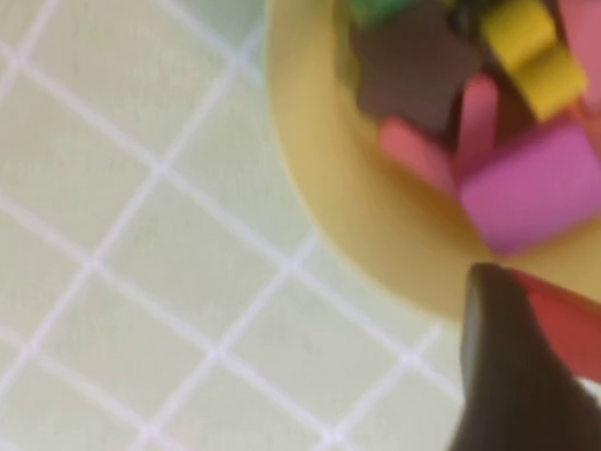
Please say which way the pink block located at (546, 183) must be moved horizontally for it to be centred in this photo.
a. right
b. left
b. left
For grasp planning: is the width of the pink block located at (546, 183) more than 3 in?
a. No
b. Yes
a. No
